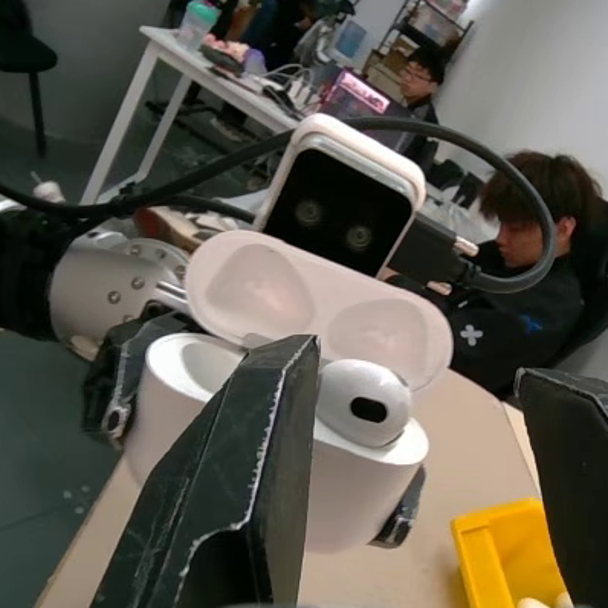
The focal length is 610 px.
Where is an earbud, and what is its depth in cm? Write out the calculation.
Location: (364, 402)
Opposite edges: (345, 435), (380, 366)
Size in pixels = √((380 - 345)² + (435 - 366)²) = 77 px
Real size ≈ 1.6 cm
Distance = focal length · real size / size in pixels = 610 · 1.6 / 77 = 12.7 cm
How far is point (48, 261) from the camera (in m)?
0.266
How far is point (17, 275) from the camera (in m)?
0.268
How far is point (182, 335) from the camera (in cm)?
14.9
